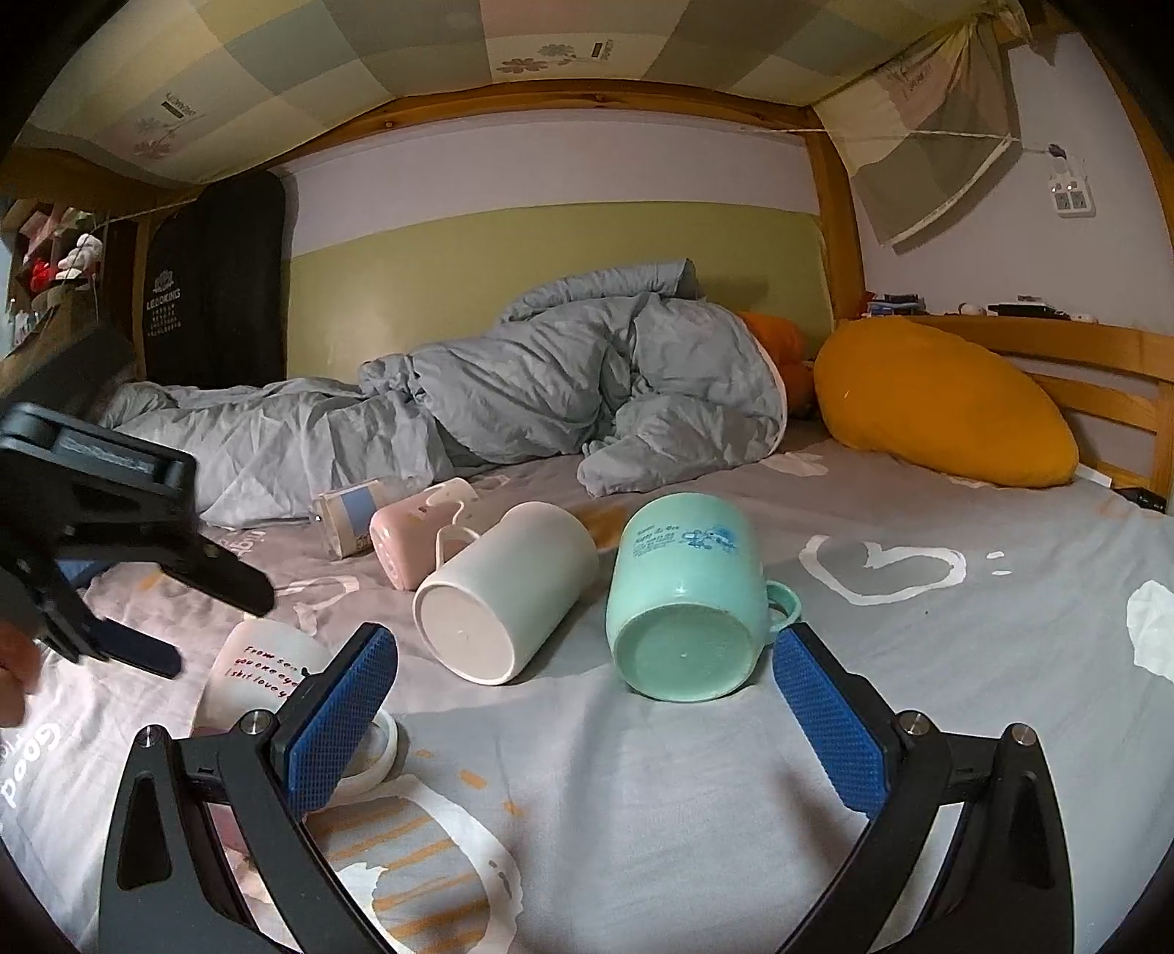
Query: Suppose the fingers open to 60 mm. Is the plain white cup at pixel <491, 604> too wide to slip between them?
Result: yes
Query: From the camera's view, to reach the plain white cup at pixel <491, 604>, which way must the mint green cup at pixel <695, 610> travel horizontally?
Result: left
Query: Look at the yellow pillow at pixel <923, 395>: is the plain white cup at pixel <491, 604> to its left or its right in the photo?
Result: left
